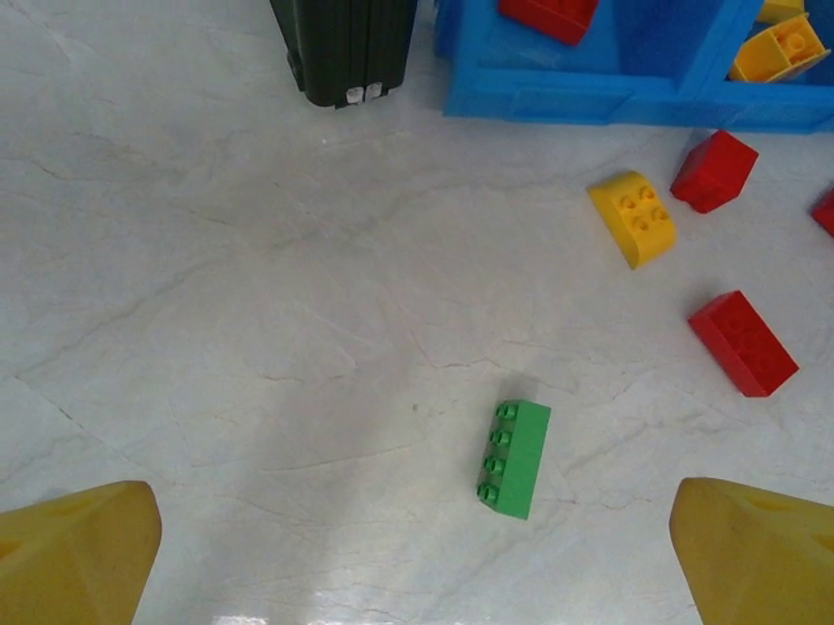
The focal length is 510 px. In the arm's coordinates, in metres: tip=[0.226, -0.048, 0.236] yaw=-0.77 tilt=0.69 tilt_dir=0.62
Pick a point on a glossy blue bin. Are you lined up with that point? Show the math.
Glossy blue bin: pixel (653, 59)
Where the gripper would land, going straight down: (357, 452)
Error right in the image: about 0.186 m
Error up in the image: about 0.249 m
Image right, in the arm's axes = (cos(yaw), sin(yaw)) = (cos(-0.77), sin(-0.77)) = (0.718, -0.696)
Image up, in the arm's axes = (-sin(yaw), cos(yaw)) = (0.696, 0.718)
Move = error right * image right + error up * image up = 0.186 * (0.718, -0.696) + 0.249 * (0.696, 0.718) = (0.307, 0.049) m
Goal = tip + move = (0.226, -0.048) + (0.307, 0.049) = (0.533, 0.001) m
Distance to move = sqrt(0.307^2 + 0.049^2) = 0.311 m
Lined up (within 0.02 m)? 0.311 >= 0.02, so no
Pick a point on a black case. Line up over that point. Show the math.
Black case: pixel (345, 44)
Where the gripper would land, going straight down: (357, 452)
Error right in the image: about -0.014 m
Error up in the image: about 0.212 m
Image right, in the arm's axes = (cos(yaw), sin(yaw)) = (cos(-0.77), sin(-0.77)) = (0.718, -0.696)
Image up, in the arm's axes = (-sin(yaw), cos(yaw)) = (0.696, 0.718)
Move = error right * image right + error up * image up = -0.014 * (0.718, -0.696) + 0.212 * (0.696, 0.718) = (0.137, 0.162) m
Goal = tip + move = (0.226, -0.048) + (0.137, 0.162) = (0.363, 0.114) m
Distance to move = sqrt(0.137^2 + 0.162^2) = 0.212 m
Lined up before the move (within 0.02 m)? 0.212 >= 0.02, so no
